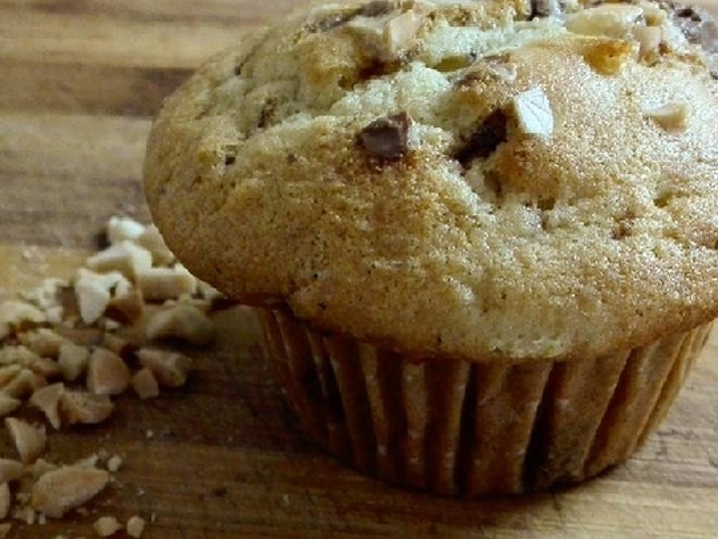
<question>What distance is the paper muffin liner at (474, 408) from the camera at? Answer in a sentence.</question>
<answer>The depth is 0.244m.</answer>
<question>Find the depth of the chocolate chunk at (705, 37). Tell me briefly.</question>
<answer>0.256m or so.</answer>
